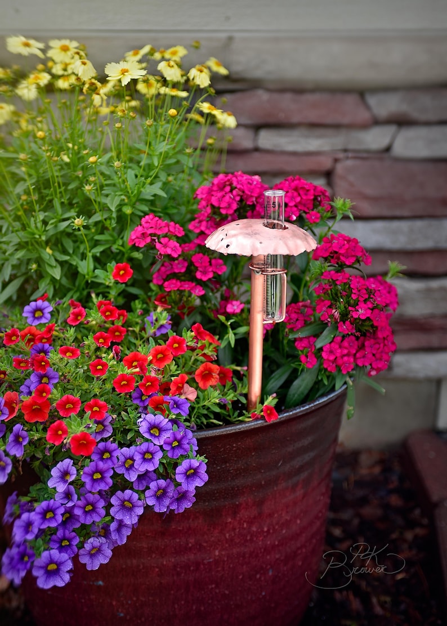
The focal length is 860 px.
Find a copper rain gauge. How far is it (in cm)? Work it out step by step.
Pixel: (263, 272)
Opposite edges: (251, 408), (267, 191)
Size in the image = sqrt((267 - 251)^2 + (408 - 191)^2) = 218 px
Actual size: about 24.3 cm
Distance from the camera = focal length * actual size / size in the image = 860 * 24.3 / 218 = 95.9 cm
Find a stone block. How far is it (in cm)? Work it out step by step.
Pixel: (298, 107)
Opposite edges: (218, 101), (369, 111)
Size in the image = sqrt((369 - 218)^2 + (111 - 101)^2) = 151 px
Actual size: about 25.2 cm
Distance from the camera = focal length * actual size / size in the image = 860 * 25.2 / 151 = 143.5 cm
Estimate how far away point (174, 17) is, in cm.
136.0
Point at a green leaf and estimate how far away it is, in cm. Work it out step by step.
Pixel: (351, 398)
Opposite edges: (349, 378), (350, 419)
Size in the image = sqrt((350 - 349)^2 + (419 - 378)^2) = 41 px
Actual size: about 5.1 cm
Distance from the camera = focal length * actual size / size in the image = 860 * 5.1 / 41 = 107.0 cm
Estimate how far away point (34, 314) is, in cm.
103.8
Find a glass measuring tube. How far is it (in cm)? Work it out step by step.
Pixel: (273, 260)
Opposite edges: (273, 320), (275, 189)
Size in the image = sqrt((275 - 273)^2 + (320 - 189)^2) = 131 px
Actual size: about 14.9 cm
Distance from the camera = focal length * actual size / size in the image = 860 * 14.9 / 131 = 97.8 cm
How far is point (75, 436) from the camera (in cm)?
88.8
